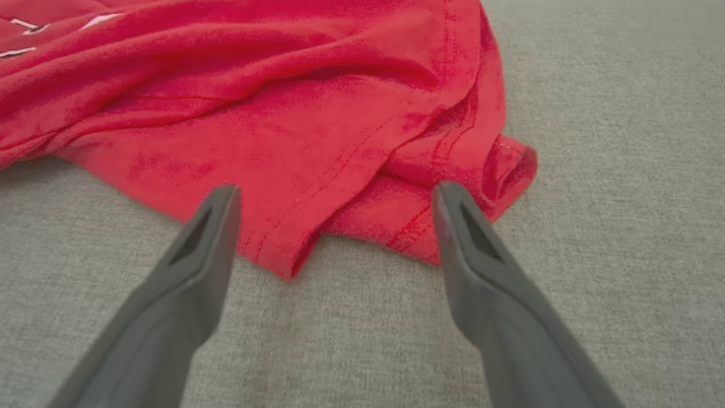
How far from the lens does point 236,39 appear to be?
7.80 inches

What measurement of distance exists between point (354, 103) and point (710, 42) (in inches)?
9.11

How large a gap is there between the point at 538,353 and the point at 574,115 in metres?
0.18

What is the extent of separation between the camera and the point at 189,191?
6.90 inches

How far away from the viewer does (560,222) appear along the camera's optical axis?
0.18 meters

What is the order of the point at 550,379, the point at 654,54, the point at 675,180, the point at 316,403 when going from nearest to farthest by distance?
the point at 550,379, the point at 316,403, the point at 675,180, the point at 654,54

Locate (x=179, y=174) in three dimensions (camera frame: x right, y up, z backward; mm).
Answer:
(-68, 11, -179)

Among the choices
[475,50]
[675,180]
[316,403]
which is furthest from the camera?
[475,50]

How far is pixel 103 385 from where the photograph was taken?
6.5 centimetres

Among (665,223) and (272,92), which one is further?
(272,92)

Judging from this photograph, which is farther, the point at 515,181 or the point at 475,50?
the point at 475,50

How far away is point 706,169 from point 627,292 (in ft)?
0.26

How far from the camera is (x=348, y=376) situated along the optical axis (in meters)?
0.14

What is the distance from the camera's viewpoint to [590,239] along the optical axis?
0.575 ft

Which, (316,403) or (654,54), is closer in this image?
(316,403)

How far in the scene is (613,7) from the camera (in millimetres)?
325

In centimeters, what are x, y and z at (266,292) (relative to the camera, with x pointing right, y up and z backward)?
(-3.2, -2.9, -16.1)

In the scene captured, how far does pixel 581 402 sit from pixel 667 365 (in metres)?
0.10

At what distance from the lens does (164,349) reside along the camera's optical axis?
7.3 centimetres

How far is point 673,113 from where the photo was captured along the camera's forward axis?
226mm

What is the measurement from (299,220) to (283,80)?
8.1 centimetres

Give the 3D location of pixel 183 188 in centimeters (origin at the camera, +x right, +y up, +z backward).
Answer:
(-6.6, 0.6, -17.6)

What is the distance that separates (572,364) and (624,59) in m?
0.25
